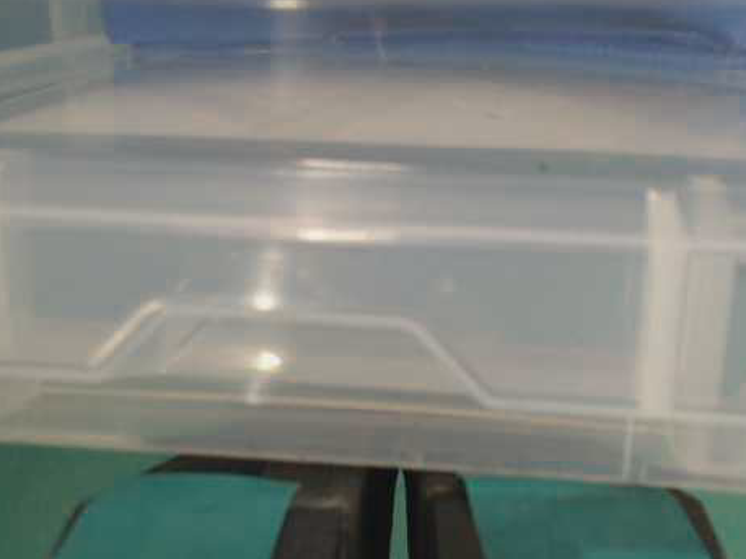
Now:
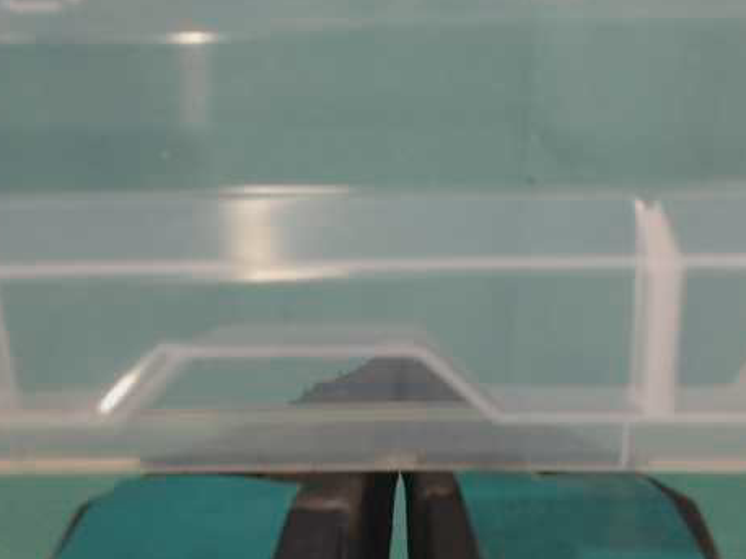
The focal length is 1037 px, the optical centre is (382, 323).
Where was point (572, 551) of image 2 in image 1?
on the gripper
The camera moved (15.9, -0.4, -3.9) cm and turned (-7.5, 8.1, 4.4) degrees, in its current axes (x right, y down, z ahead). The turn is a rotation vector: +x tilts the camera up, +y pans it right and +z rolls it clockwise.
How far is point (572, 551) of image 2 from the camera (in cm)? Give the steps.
Same point in image 1: it moves with the camera, so can't triangulate
Depth ≈ 8.1 cm
